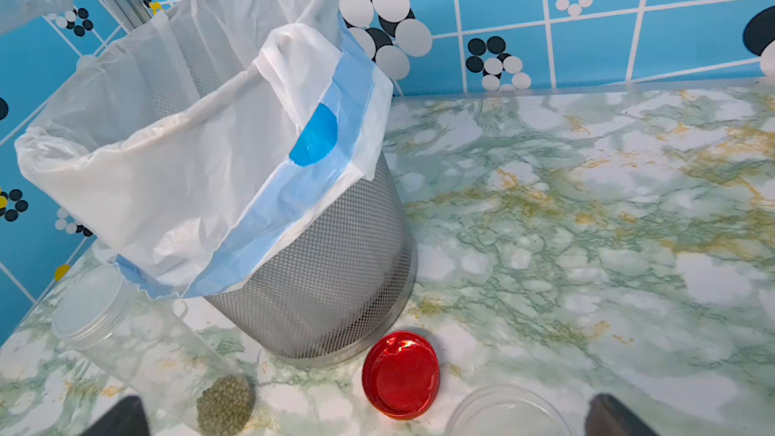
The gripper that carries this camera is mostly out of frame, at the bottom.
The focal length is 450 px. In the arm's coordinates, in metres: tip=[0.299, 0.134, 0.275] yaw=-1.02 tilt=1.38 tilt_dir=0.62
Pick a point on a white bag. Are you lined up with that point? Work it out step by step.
White bag: at (201, 140)
Spot straight below the gripper: below the image
Gap right in the image ≈ -0.091 m
Gap up in the image ≈ 0.151 m
Image right, in the arm's axes = (cos(yaw), sin(yaw)) = (cos(-1.02), sin(-1.02)) = (0.523, -0.852)
Image up, in the arm's axes = (-sin(yaw), cos(yaw)) = (0.852, 0.523)
Move = gap right × image right + gap up × image up = -0.091 × (0.523, -0.852) + 0.151 × (0.852, 0.523) = (0.081, 0.157) m
Target = tip + move = (0.299, 0.134) + (0.081, 0.157) = (0.380, 0.291) m
Length of the move = √(0.081² + 0.157²) = 0.177 m
Lined up (within 0.02 m)? 0.177 ≥ 0.02, so no
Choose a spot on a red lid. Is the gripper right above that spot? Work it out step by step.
Red lid: at (399, 372)
Spot straight below the gripper: below the image
Gap right in the image ≈ -0.055 m
Gap up in the image ≈ 0.153 m
Image right, in the arm's axes = (cos(yaw), sin(yaw)) = (cos(-1.02), sin(-1.02)) = (0.523, -0.852)
Image up, in the arm's axes = (-sin(yaw), cos(yaw)) = (0.852, 0.523)
Move = gap right × image right + gap up × image up = -0.055 × (0.523, -0.852) + 0.153 × (0.852, 0.523) = (0.102, 0.127) m
Target = tip + move = (0.299, 0.134) + (0.102, 0.127) = (0.401, 0.261) m
Length of the move = √(0.102² + 0.127²) = 0.163 m
Lined up (within 0.02 m)? 0.163 ≥ 0.02, so no
